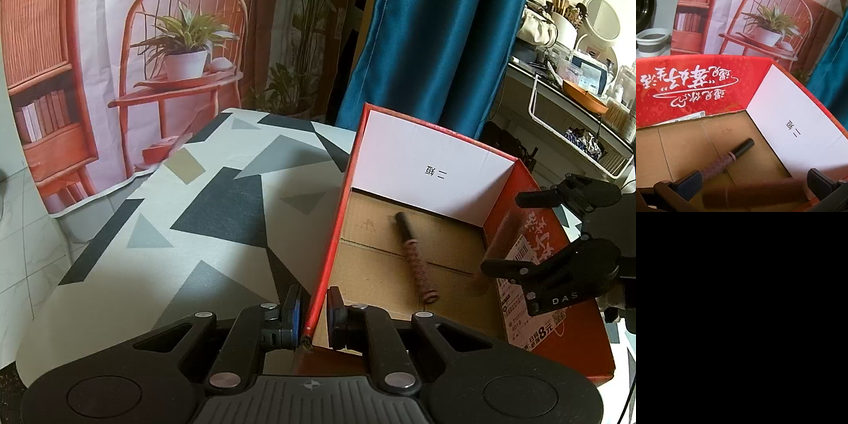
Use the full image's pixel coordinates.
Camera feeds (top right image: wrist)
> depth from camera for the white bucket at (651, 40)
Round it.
Roughly 1.34 m.
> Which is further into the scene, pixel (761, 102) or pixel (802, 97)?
Looks like pixel (761, 102).
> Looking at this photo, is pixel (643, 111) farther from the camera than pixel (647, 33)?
no
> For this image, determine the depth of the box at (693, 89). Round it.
The box at (693, 89) sits about 0.26 m away.
